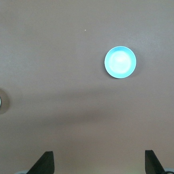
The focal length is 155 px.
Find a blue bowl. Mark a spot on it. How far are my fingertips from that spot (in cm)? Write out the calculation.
Where the fingertips would meet: at (99, 153), depth ≈ 16.4 cm
Blue bowl: at (120, 62), depth ≈ 62.0 cm
Ahead = object depth - fingertip depth = 62.0 - 16.4 = 45.6 cm
Right of the fingertips ≈ 5.2 cm
Down from the fingertips ≈ -19.7 cm
Straight-line distance = √(ahead² + right² + down²) = √(45.6² + 5.2² + (-19.7)²) = 49.9 cm
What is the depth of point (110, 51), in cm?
58.8
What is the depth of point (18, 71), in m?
0.64
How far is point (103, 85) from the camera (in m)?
0.65
